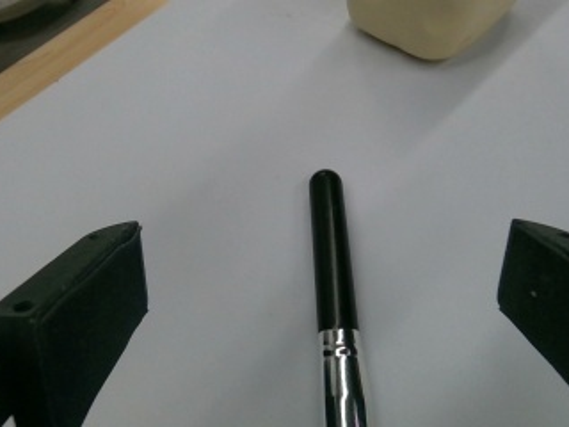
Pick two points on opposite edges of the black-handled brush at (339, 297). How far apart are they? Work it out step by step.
Physical size: about 1.5 cm
Endpoints: (317, 299), (354, 297)
Size in the image = sqrt((354 - 317)^2 + (299 - 297)^2) = 37 px
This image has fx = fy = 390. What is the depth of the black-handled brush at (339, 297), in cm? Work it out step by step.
Distance = focal length * physical size / size in the image = 390 * 1.5 / 37 = 15.8 cm
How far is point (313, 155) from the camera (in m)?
0.213
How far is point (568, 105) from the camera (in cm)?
19.5
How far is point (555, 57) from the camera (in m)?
0.211
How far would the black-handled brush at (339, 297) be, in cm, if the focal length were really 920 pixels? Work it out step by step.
Distance = focal length * physical size / size in the image = 920 * 1.5 / 37 = 37.3 cm
